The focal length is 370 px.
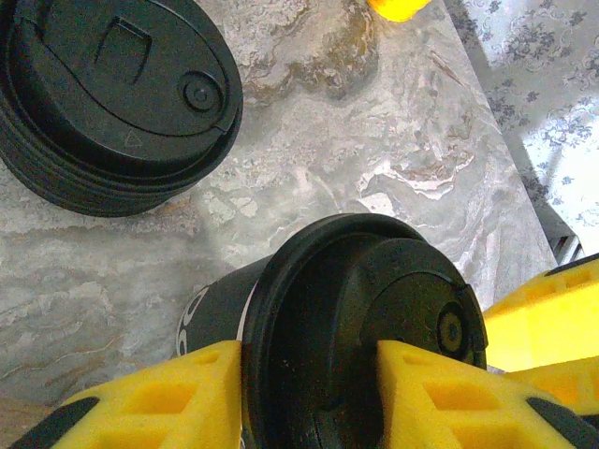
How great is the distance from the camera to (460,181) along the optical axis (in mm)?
348

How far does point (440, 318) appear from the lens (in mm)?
108

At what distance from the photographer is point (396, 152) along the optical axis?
0.30m

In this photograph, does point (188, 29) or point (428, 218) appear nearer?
point (188, 29)

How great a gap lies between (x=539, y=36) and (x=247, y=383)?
0.50 metres

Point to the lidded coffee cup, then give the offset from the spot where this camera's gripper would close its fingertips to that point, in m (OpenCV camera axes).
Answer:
(356, 310), offset (0.011, -0.014, -0.004)

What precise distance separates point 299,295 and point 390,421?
0.116 ft

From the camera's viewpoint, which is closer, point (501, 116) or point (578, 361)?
point (578, 361)

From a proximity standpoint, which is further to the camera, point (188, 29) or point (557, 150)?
point (557, 150)

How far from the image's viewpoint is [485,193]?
37.0 centimetres

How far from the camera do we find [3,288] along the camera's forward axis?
14.8cm

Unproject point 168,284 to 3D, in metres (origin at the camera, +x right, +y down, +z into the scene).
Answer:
(-0.068, 0.030, 0.184)

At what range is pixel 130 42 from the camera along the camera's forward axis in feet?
0.42

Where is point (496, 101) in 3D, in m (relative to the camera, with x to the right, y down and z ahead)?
(0.252, -0.162, 0.477)

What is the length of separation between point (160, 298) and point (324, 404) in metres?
0.12

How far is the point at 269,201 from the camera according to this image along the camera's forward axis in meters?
0.23

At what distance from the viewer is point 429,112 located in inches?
13.28

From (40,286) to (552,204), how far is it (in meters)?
0.56
